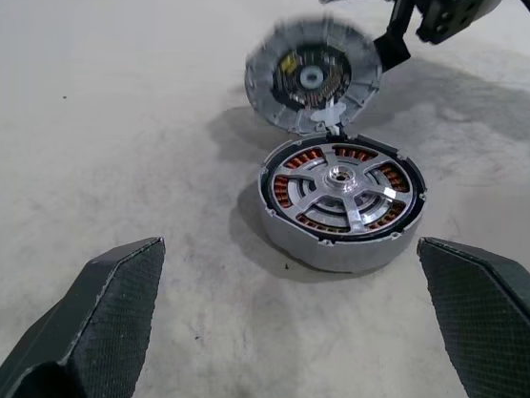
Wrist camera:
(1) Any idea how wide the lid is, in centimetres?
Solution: About 8.0 centimetres.
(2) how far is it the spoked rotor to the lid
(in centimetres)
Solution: About 8.7 centimetres.
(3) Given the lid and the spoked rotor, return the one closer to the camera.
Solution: The spoked rotor.
